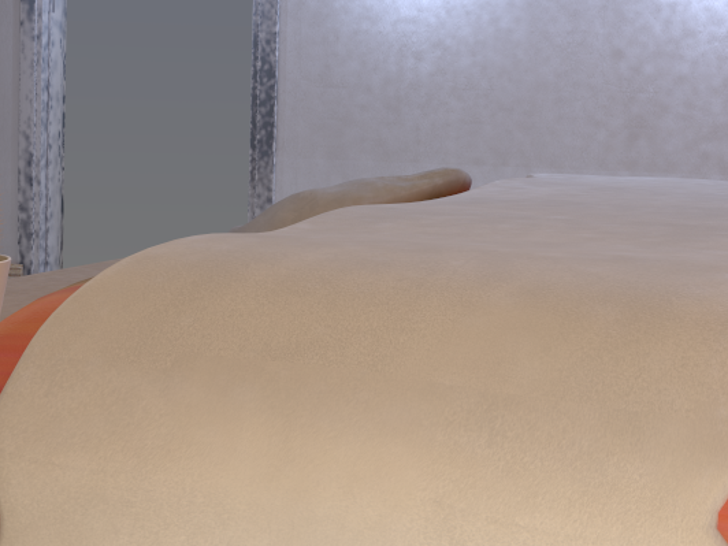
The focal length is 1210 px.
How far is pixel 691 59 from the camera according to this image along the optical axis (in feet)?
11.8

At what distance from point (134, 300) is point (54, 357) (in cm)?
7

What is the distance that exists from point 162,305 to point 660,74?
3.03m

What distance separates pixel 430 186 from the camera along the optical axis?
1909 millimetres

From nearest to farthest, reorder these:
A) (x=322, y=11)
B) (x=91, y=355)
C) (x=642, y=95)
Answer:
(x=91, y=355) < (x=642, y=95) < (x=322, y=11)

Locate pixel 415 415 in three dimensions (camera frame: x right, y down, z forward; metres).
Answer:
(0.03, 0.09, 0.74)

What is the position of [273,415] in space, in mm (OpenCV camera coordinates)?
(-57, 89, 764)

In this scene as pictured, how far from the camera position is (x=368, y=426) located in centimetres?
74

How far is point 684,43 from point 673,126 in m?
0.25

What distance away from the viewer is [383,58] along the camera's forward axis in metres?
3.92

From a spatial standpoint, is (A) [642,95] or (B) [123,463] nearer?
(B) [123,463]

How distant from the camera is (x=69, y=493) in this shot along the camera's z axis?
775 mm

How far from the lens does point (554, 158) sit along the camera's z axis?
377 centimetres

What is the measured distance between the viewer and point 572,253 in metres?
0.94

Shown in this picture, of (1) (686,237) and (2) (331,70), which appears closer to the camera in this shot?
(1) (686,237)

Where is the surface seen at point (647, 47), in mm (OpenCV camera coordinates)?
(853, -679, 3635)

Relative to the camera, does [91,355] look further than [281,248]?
No

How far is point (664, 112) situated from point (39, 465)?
3.12 m

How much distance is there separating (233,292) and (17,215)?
3.80 m

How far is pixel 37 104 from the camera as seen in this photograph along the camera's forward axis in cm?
437

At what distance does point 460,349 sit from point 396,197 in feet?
3.75

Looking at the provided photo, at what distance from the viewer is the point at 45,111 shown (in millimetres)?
4396

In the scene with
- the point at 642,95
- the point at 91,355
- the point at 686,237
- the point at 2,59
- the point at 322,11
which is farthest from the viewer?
the point at 2,59
